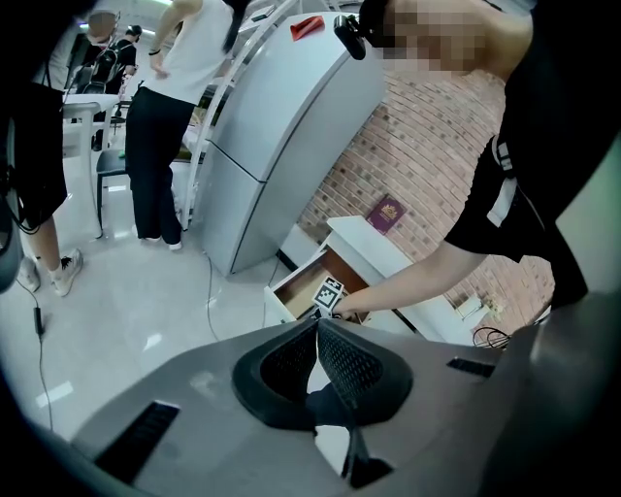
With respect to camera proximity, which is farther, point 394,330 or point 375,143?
point 394,330

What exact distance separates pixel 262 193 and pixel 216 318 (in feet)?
2.321

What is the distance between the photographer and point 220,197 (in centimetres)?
66.3

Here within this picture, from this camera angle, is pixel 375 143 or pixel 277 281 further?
pixel 277 281

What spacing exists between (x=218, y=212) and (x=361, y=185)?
0.885 meters

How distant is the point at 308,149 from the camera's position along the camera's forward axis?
60.1 centimetres

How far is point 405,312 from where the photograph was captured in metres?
0.411

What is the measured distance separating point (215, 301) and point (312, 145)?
38.70 inches

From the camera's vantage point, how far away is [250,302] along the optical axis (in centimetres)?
87.1

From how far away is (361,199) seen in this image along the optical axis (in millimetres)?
936

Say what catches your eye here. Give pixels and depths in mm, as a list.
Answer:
- grey refrigerator (282, 147): 489 mm
- red booklet (385, 213): 847 mm

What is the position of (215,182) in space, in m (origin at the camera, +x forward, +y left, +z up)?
(0.654, 0.515, 0.349)

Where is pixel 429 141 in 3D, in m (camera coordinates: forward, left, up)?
(0.643, -0.714, 0.660)

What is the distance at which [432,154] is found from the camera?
66.2 centimetres

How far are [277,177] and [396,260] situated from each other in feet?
2.195

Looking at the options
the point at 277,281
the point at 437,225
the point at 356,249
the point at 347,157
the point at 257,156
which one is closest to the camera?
the point at 356,249

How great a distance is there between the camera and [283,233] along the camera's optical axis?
1.107m

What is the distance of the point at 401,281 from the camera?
0.304m
